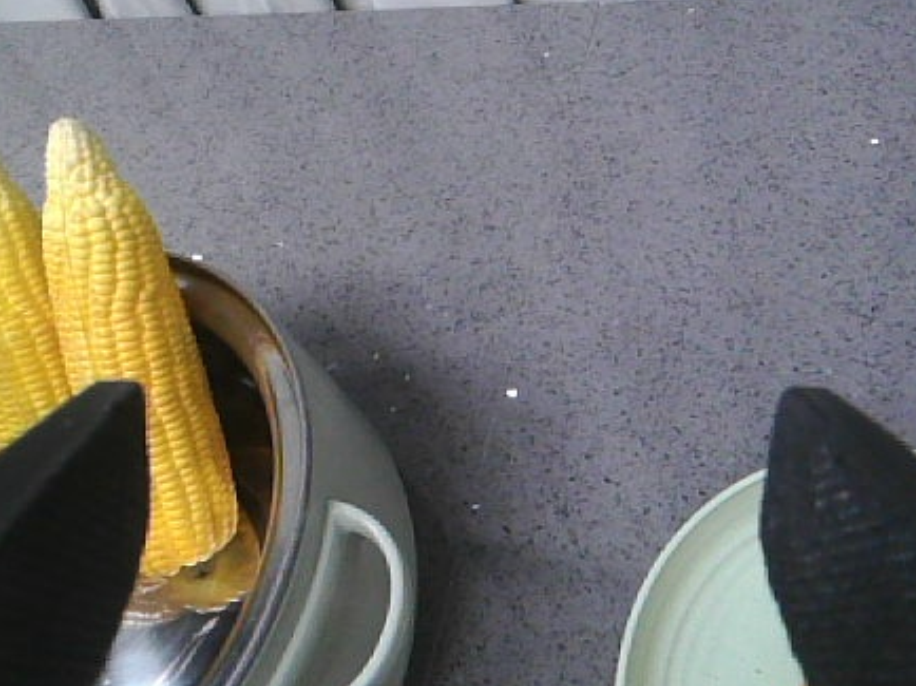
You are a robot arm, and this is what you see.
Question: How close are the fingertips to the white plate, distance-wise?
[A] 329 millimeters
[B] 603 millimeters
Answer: A

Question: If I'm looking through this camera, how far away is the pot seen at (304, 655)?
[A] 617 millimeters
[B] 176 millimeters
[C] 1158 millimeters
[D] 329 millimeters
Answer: D

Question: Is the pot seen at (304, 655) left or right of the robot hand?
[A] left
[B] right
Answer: A

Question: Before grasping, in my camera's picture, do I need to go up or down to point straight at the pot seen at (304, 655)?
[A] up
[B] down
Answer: B

